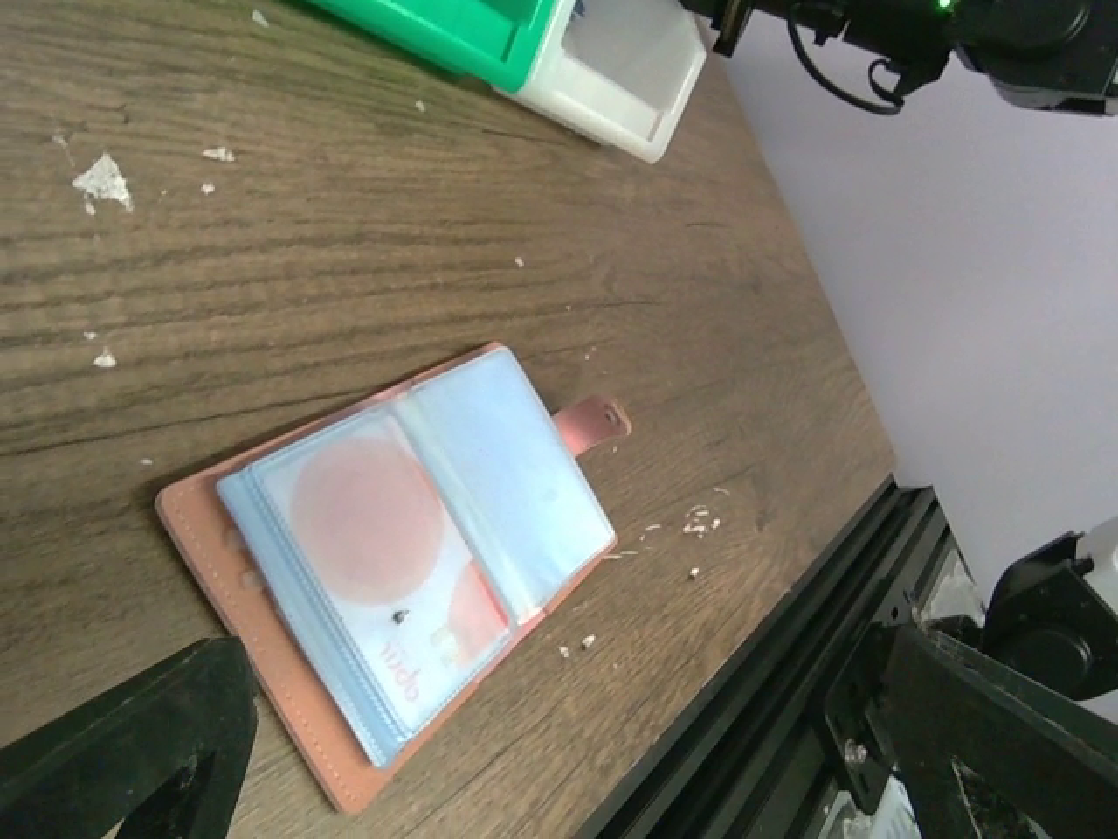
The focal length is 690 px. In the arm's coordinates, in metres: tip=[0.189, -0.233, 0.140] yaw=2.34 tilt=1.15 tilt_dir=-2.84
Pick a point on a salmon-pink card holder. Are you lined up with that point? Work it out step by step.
Salmon-pink card holder: at (381, 549)
Spot straight below the gripper: (215, 739)
Offset right in the picture ≈ 0.034 m
Offset up in the picture ≈ 0.056 m
Picture right, in the arm's axes = (cos(yaw), sin(yaw)) = (cos(2.34), sin(2.34)) = (-0.696, 0.718)
Picture up, in the arm's axes = (-sin(yaw), cos(yaw)) = (-0.718, -0.696)
Move = offset right * picture right + offset up * picture up = 0.034 * (-0.696, 0.718) + 0.056 * (-0.718, -0.696) = (-0.064, -0.015) m
Target = tip + move = (0.189, -0.233) + (-0.064, -0.015) = (0.125, -0.248) m
Length of the move = sqrt((-0.064)^2 + (-0.015)^2) = 0.066 m
Lined up (within 0.02 m)? 0.066 >= 0.02, so no
